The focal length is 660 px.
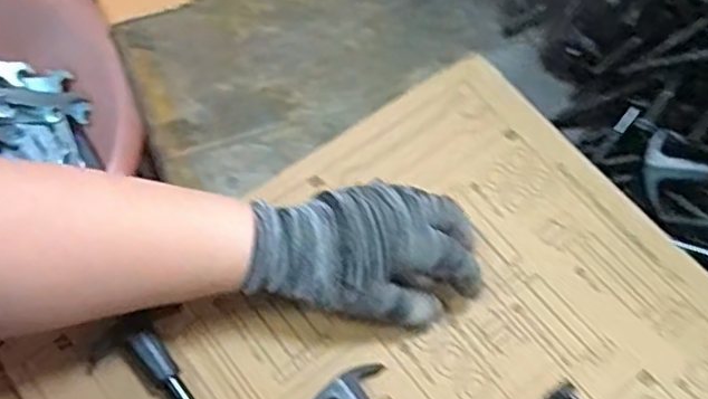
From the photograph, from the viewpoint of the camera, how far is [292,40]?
0.511m

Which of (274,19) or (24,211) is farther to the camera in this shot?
(274,19)

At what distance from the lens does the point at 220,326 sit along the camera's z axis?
0.369 meters

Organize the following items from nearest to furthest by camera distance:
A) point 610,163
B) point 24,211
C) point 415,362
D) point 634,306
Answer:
1. point 24,211
2. point 415,362
3. point 634,306
4. point 610,163

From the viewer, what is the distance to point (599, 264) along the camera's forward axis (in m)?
0.442

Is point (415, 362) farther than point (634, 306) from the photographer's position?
No

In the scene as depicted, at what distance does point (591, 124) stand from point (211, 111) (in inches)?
10.60

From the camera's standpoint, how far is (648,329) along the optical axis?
1.390 feet

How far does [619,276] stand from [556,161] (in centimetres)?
8.6

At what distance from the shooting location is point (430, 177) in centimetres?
45.3

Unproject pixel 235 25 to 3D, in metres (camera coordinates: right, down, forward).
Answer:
(-0.091, -0.130, 0.505)

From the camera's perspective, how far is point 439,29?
0.535 m

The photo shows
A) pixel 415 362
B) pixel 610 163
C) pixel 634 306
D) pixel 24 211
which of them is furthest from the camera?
pixel 610 163

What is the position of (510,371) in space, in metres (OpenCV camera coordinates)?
(0.089, 0.101, 0.395)

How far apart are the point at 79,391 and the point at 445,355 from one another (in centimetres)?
21.0

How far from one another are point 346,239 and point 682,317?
0.733ft

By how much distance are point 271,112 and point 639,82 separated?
0.253 metres

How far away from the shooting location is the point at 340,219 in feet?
1.159

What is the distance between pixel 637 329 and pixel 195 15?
36.9 centimetres

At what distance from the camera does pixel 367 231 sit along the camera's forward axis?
13.76 inches

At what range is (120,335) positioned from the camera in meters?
0.347

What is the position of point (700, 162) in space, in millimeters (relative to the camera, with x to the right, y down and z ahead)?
(223, -21, 482)

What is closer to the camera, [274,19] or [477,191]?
[477,191]
